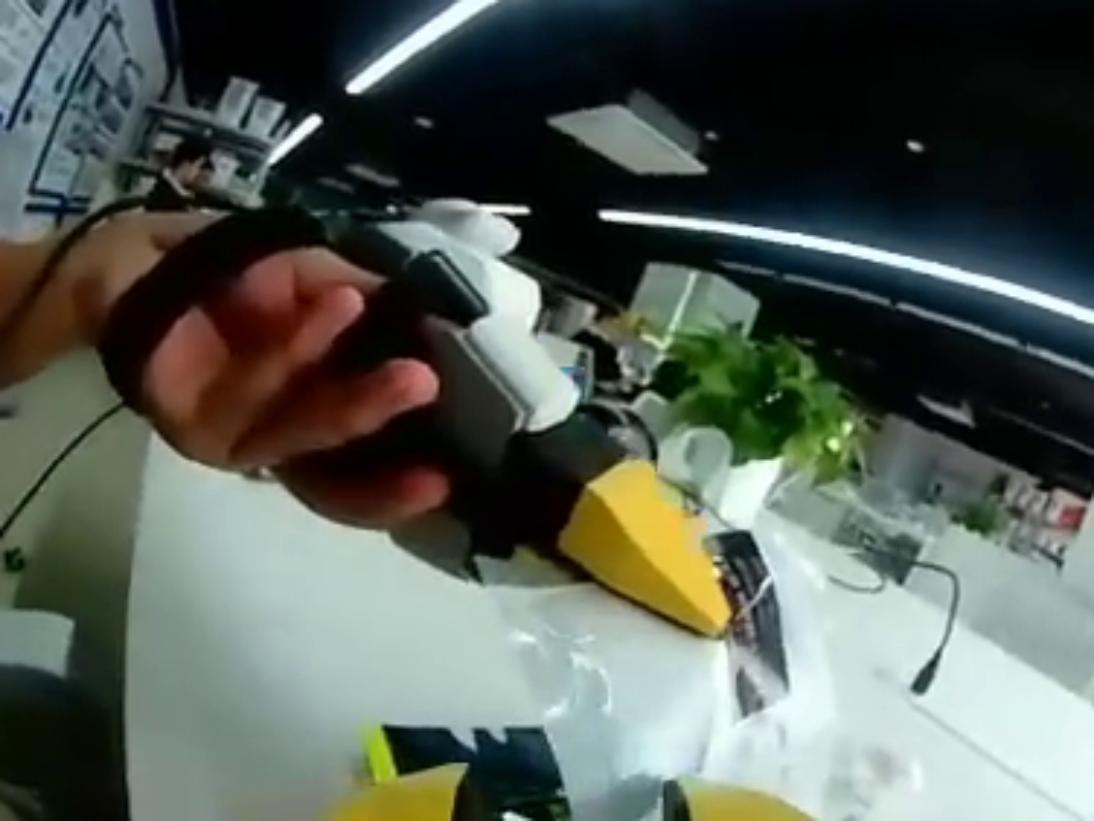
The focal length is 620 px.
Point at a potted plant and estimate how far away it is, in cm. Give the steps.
Pixel: (766, 394)
Endpoints: (722, 327), (792, 468)
Apparent size = √((792 - 722)² + (468 - 327)²) = 157 px
Real size ≈ 25.4 cm
Depth = focal length · real size / apparent size = 620 · 25.4 / 157 = 100.3 cm
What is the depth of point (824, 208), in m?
3.902
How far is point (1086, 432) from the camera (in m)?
4.050
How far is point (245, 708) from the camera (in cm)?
19.7
